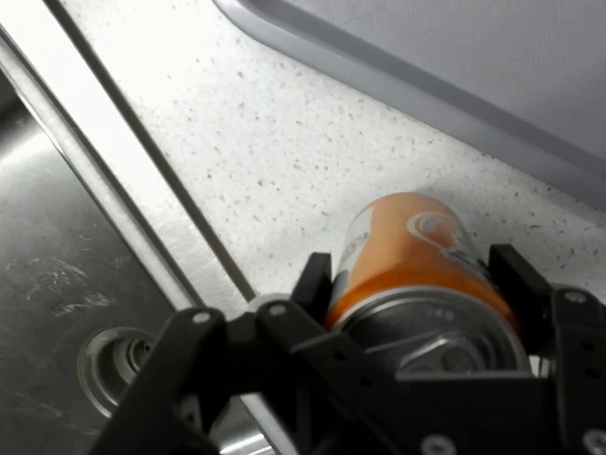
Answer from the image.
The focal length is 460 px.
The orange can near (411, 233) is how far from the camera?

About 15.3 cm

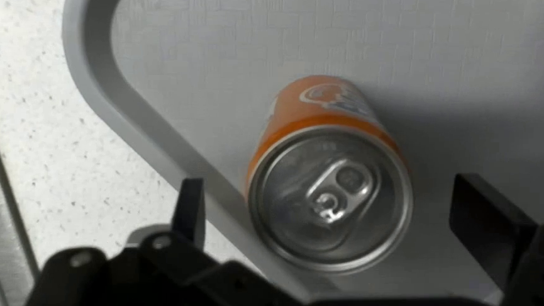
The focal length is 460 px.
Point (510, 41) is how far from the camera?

About 23.2 cm

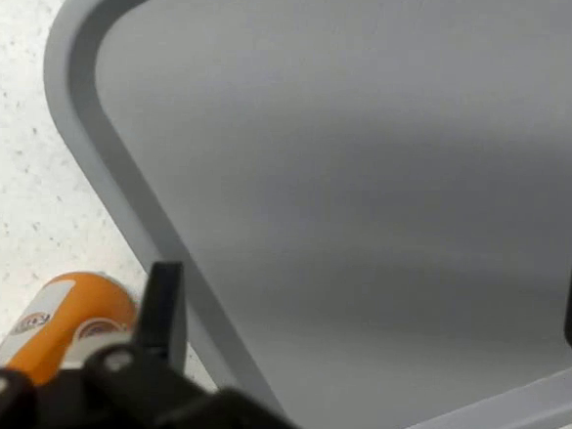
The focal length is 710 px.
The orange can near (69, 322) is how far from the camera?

About 32.4 cm

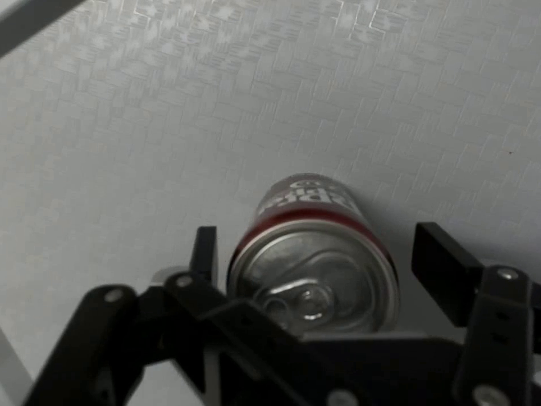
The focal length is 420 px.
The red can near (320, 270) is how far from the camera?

About 13.5 cm

